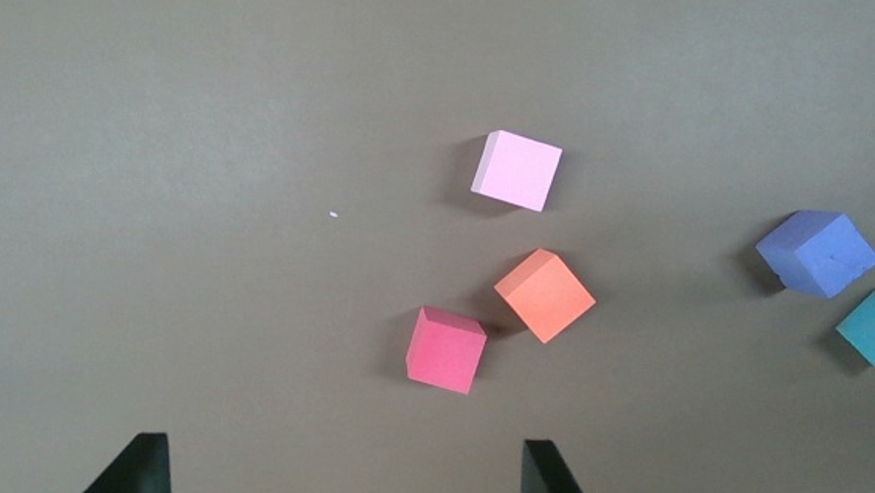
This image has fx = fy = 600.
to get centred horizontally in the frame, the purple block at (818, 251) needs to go left.
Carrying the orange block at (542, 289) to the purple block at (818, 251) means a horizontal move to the right in the frame.
